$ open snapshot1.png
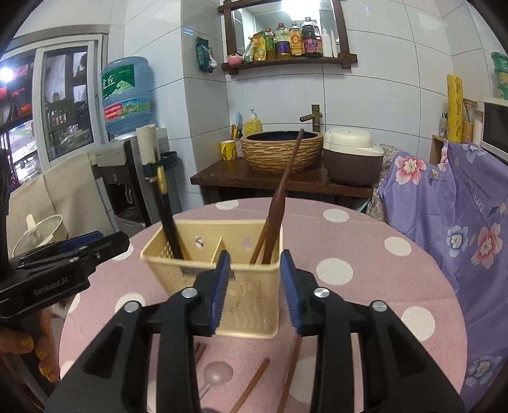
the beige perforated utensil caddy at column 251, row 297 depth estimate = 0.177 meters
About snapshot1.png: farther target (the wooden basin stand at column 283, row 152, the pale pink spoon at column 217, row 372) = The wooden basin stand
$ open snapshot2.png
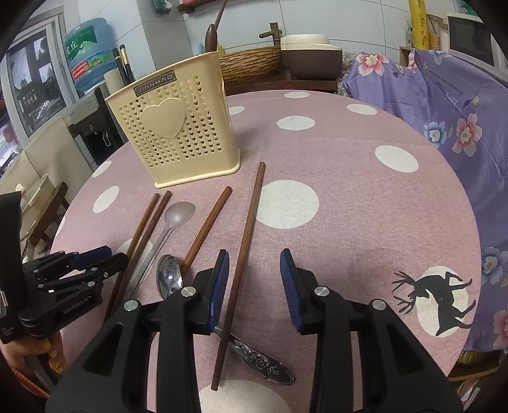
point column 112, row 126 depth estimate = 0.682 meters
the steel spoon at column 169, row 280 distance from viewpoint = 0.142 meters
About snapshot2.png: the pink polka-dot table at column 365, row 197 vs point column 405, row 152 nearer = The pink polka-dot table at column 365, row 197
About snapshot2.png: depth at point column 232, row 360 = 0.107 meters
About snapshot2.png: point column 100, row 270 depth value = 0.130 meters
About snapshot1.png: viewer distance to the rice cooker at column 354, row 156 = 0.570 meters
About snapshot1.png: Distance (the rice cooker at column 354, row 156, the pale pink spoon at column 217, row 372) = 0.656 meters
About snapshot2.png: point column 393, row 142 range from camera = 0.248 meters
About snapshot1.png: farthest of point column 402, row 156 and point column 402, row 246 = Point column 402, row 156
